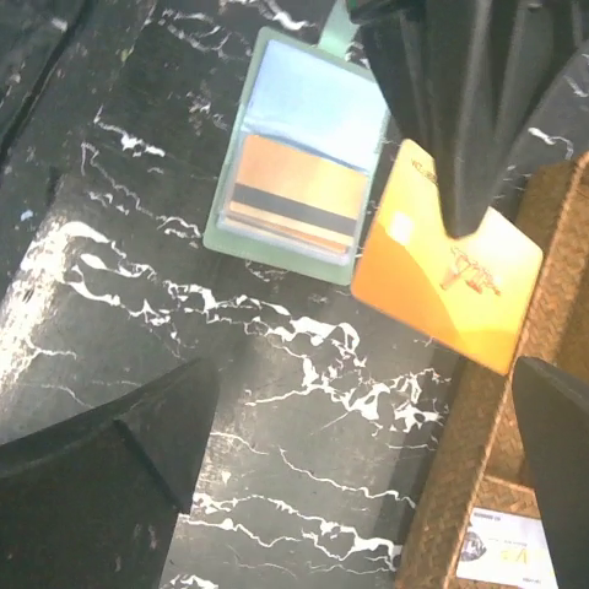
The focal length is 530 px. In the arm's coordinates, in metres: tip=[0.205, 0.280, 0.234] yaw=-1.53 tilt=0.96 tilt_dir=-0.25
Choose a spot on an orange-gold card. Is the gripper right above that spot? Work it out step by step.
Orange-gold card: pixel (452, 285)
Going straight down, the gripper lands at: (231, 337)
Gap right in the picture ≈ 0.045 m
Gap up in the picture ≈ 0.023 m
Picture right, in the arm's axes = (cos(yaw), sin(yaw)) = (cos(-1.53), sin(-1.53)) = (0.041, -0.999)
Picture up, in the arm's axes = (-sin(yaw), cos(yaw)) = (0.999, 0.041)
Move = gap right × picture right + gap up × picture up = 0.045 × (0.041, -0.999) + 0.023 × (0.999, 0.041) = (0.025, -0.044) m
Target = tip + move = (0.205, 0.280) + (0.025, -0.044) = (0.230, 0.236) m
Distance to move = √(0.025² + (-0.044)²) = 0.051 m
Lined up (within 0.02 m)? 0.051 ≥ 0.02, so no
